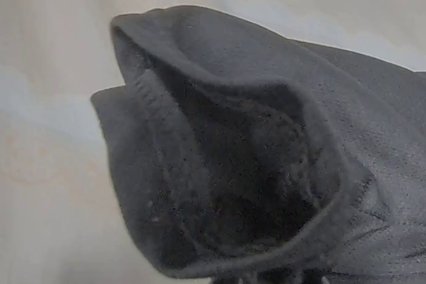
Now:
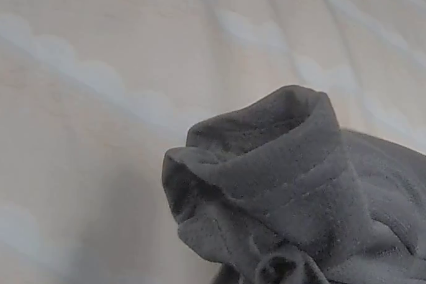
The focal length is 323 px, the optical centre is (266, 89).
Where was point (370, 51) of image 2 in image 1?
out of view
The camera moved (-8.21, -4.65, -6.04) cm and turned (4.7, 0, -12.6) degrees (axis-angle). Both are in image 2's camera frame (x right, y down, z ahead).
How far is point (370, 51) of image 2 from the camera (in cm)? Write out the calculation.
Match in image 1: out of view, so can't triangulate
Depth ≈ 23.3 cm
